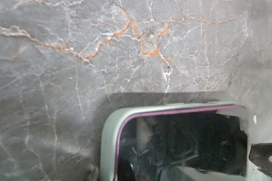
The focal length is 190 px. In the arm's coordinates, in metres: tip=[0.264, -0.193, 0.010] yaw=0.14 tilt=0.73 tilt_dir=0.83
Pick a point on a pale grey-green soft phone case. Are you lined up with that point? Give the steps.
Pale grey-green soft phone case: at (105, 139)
Spot straight below the gripper: (111, 180)
Gap right in the image ~ 0.001 m
Gap up in the image ~ 0.018 m
Image right, in the arm's axes = (cos(yaw), sin(yaw)) = (cos(0.14), sin(0.14)) = (0.990, 0.140)
Image up, in the arm's axes = (-sin(yaw), cos(yaw)) = (-0.140, 0.990)
Move = gap right * image right + gap up * image up = 0.001 * (0.990, 0.140) + 0.018 * (-0.140, 0.990) = (-0.002, 0.018) m
Goal = tip + move = (0.264, -0.193) + (-0.002, 0.018) = (0.262, -0.175) m
Distance to move = sqrt((-0.002)**2 + 0.018**2) = 0.018 m
Lined up (within 0.02 m)? 0.018 < 0.02, so yes
